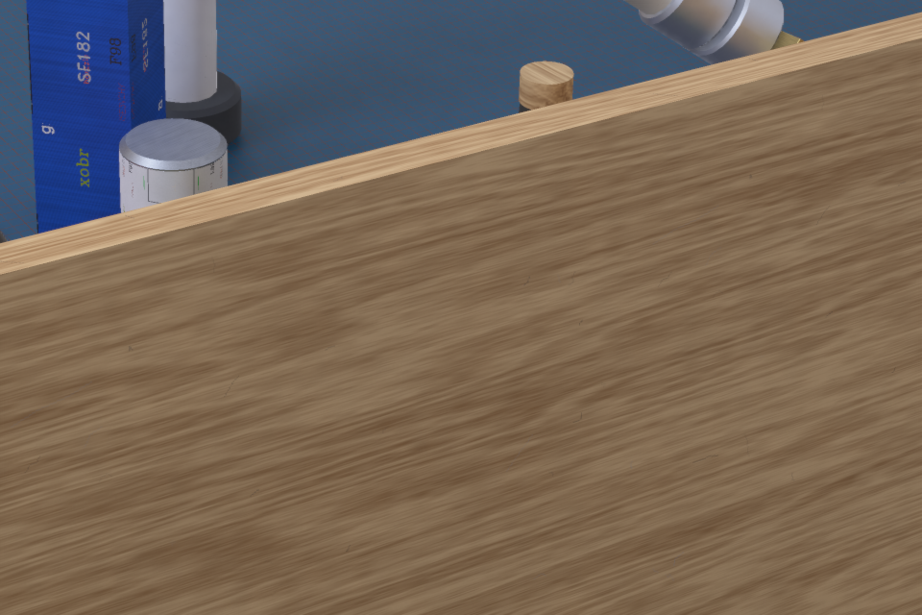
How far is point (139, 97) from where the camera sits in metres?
1.816

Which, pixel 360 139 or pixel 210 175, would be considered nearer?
pixel 210 175

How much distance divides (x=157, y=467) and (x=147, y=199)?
699 mm

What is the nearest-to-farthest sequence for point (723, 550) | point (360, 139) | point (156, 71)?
1. point (723, 550)
2. point (156, 71)
3. point (360, 139)

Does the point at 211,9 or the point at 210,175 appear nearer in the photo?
the point at 210,175

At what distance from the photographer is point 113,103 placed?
5.912 feet

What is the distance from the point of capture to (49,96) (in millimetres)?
1811

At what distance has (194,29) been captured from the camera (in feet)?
6.369

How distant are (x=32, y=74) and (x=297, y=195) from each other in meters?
0.832

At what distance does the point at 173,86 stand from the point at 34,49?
18.0cm

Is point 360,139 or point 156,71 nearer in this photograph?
point 156,71

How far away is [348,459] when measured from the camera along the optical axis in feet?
3.539

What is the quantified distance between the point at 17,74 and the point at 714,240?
1.047m

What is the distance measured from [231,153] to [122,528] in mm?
966

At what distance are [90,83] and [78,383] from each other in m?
0.830

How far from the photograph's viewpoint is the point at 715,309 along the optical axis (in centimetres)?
115.2

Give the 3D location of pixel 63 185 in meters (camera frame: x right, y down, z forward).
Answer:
(-0.259, -0.079, 1.842)

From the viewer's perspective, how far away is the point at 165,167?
1700mm

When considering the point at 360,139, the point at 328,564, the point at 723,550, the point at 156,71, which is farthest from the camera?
the point at 360,139

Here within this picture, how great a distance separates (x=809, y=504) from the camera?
1240mm

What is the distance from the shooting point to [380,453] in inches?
42.77

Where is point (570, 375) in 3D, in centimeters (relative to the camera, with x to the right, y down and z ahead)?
(4.3, 2.7, 112.3)

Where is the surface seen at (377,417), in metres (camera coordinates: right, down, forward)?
(-0.032, 0.042, 1.077)
